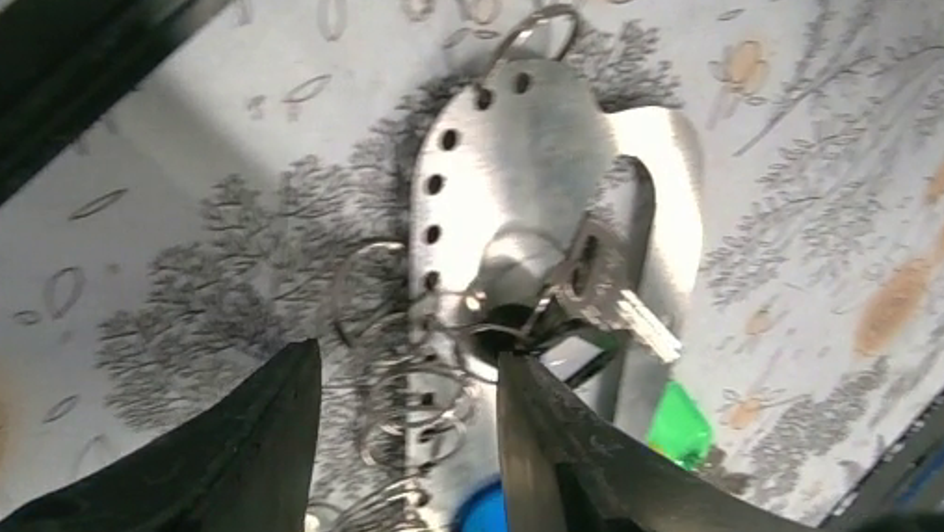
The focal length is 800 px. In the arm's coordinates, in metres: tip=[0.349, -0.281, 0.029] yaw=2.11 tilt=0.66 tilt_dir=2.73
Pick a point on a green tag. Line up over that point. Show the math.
Green tag: pixel (677, 421)
Where the gripper would land: (369, 332)
Error right in the picture: about 0.101 m
Error up in the picture: about -0.066 m
Picture right, in the arm's axes = (cos(yaw), sin(yaw)) = (cos(2.11), sin(2.11)) = (-0.513, 0.858)
Picture up, in the arm's axes = (-sin(yaw), cos(yaw)) = (-0.858, -0.513)
Move = error right * picture right + error up * picture up = 0.101 * (-0.513, 0.858) + (-0.066) * (-0.858, -0.513) = (0.005, 0.121) m
New position = tip + move = (0.349, -0.281) + (0.005, 0.121) = (0.354, -0.160) m
Length of the move = sqrt(0.005^2 + 0.121^2) = 0.121 m
Lined up before the move (within 0.02 m)? 0.121 >= 0.02, so no
